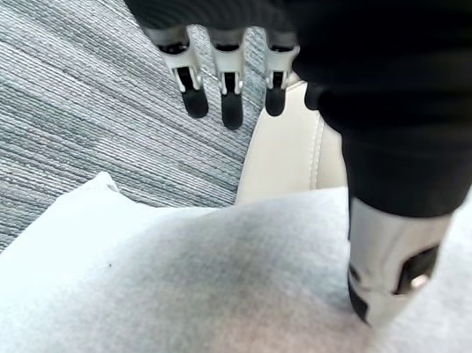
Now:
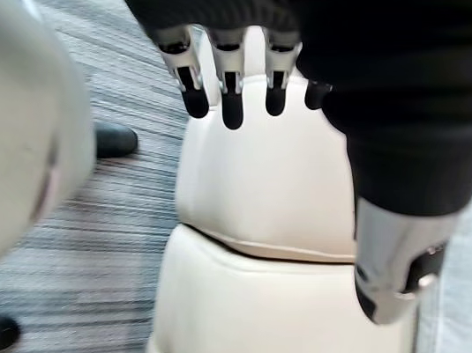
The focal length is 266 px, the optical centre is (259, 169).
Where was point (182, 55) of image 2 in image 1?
on the gripper
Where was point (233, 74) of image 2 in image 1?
on the gripper
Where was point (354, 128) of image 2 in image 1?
on the gripper
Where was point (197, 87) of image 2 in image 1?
on the gripper
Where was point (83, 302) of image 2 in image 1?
out of view
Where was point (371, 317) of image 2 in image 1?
on the gripper
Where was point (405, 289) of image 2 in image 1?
on the gripper
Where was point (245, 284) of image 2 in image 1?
out of view
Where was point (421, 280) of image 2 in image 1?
on the gripper
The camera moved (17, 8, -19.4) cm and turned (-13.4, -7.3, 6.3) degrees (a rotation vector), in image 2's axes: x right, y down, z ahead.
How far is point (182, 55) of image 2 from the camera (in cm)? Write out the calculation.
In image 1: it moves with the camera, so can't triangulate
Depth ≈ 12.6 cm
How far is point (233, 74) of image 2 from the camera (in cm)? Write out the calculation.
In image 1: it moves with the camera, so can't triangulate
Depth ≈ 15.0 cm
